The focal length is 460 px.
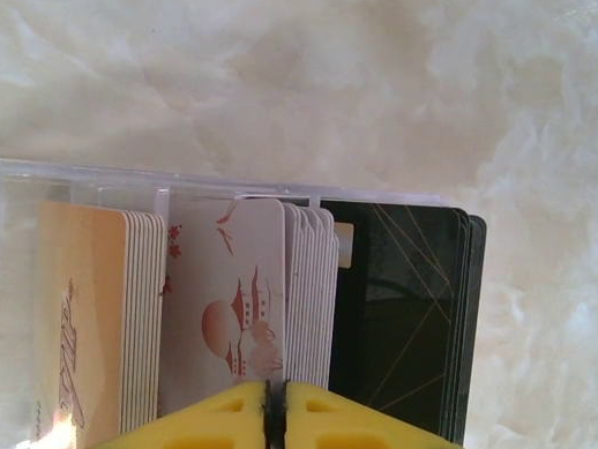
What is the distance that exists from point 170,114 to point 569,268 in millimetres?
209

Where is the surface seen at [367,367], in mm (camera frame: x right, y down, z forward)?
(16, 33, 106)

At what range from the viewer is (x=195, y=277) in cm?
9.4

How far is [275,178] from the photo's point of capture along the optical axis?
0.161 metres

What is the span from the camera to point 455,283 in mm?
109

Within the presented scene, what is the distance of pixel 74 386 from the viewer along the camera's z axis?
0.099 m

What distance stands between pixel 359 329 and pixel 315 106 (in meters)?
0.090

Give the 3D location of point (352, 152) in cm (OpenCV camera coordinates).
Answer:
(2.0, -2.7, 17.4)

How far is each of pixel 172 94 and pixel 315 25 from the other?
2.29 inches

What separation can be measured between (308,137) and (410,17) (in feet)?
0.215

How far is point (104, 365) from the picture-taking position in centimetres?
8.9

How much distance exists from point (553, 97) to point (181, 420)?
223 millimetres

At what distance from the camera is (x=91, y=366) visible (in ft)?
0.304

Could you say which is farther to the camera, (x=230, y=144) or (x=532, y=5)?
(x=532, y=5)

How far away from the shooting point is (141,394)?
8.7 centimetres

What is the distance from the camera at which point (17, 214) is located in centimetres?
12.6

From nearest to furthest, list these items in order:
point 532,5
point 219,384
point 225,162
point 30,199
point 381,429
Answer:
point 381,429 < point 219,384 < point 30,199 < point 225,162 < point 532,5

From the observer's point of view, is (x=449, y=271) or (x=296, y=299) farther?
(x=449, y=271)

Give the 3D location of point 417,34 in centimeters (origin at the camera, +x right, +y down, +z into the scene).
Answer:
(4.7, -7.5, 18.3)

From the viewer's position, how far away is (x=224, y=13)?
0.148m

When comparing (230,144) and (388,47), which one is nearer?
(230,144)

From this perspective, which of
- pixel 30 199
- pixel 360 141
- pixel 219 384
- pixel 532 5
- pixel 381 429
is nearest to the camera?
pixel 381 429

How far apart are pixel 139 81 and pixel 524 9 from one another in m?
0.173
